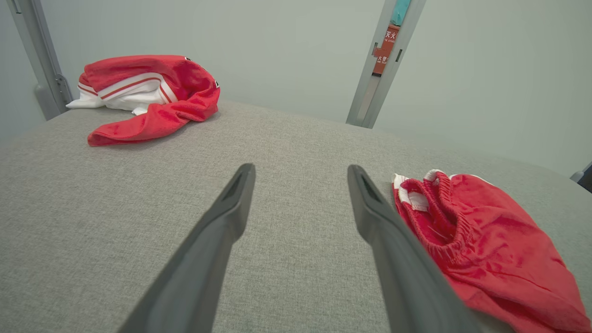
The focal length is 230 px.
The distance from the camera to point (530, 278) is 0.19 m.
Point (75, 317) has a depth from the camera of 0.15 m.
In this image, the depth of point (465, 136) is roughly 0.79 m.
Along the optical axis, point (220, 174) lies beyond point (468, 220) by 0.06 m.
